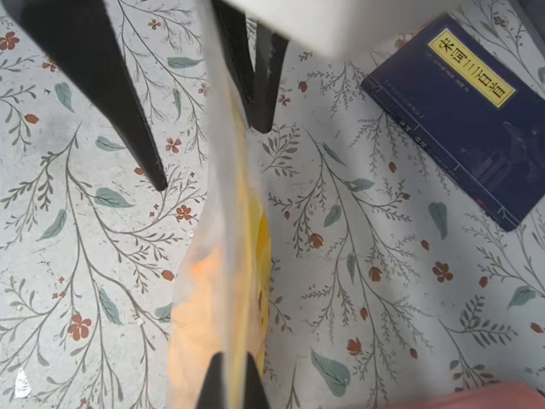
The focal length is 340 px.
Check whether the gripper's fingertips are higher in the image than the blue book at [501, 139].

no

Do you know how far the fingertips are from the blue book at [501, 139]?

34.5 centimetres

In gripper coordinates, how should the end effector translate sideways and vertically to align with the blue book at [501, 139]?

24.6 centimetres right and 2.5 centimetres down

